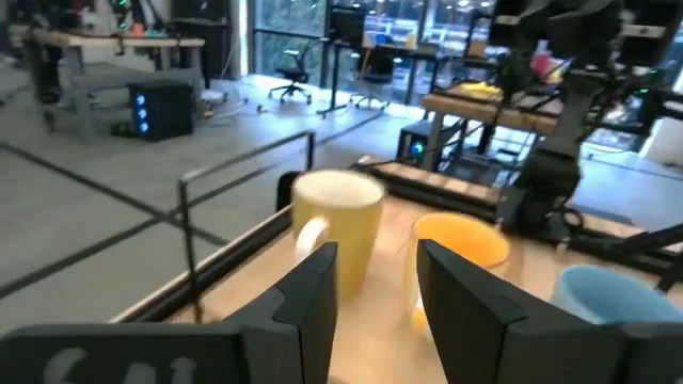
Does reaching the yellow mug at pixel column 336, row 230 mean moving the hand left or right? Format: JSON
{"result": "left"}

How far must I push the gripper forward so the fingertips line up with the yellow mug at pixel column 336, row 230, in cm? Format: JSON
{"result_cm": 19.0}

